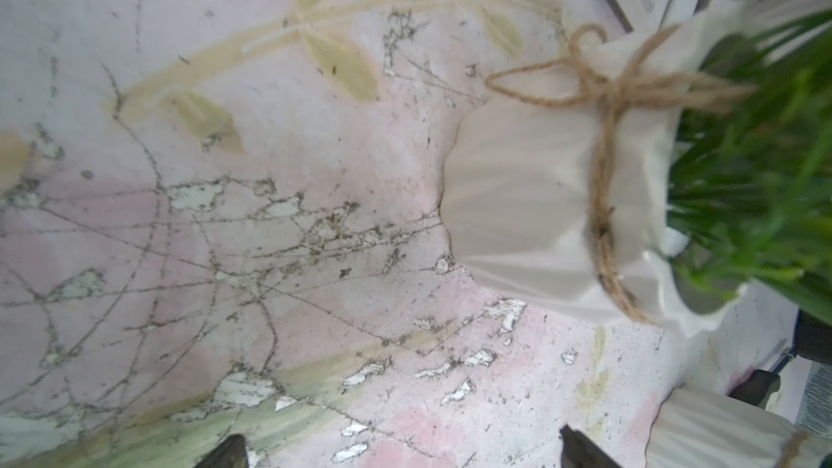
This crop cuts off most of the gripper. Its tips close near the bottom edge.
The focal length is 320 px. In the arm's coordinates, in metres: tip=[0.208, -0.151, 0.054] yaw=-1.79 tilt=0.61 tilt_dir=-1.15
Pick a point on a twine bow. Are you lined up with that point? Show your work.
Twine bow: at (602, 155)
Going straight down, the gripper lands at: (355, 391)
Offset right in the picture ≈ 0.042 m
Offset up in the picture ≈ 0.079 m
Picture right, in the arm's axes = (cos(yaw), sin(yaw)) = (cos(-1.79), sin(-1.79)) = (-0.217, -0.976)
Picture up, in the arm's axes = (-sin(yaw), cos(yaw)) = (0.976, -0.217)
Move = offset right · picture right + offset up · picture up = 0.042 · (-0.217, -0.976) + 0.079 · (0.976, -0.217) = (0.068, -0.058) m
New position = tip + move = (0.208, -0.151) + (0.068, -0.058) = (0.276, -0.209) m
Distance to move = √(0.068² + (-0.058)²) = 0.089 m
Lined up (within 0.02 m)? 0.089 ≥ 0.02, so no
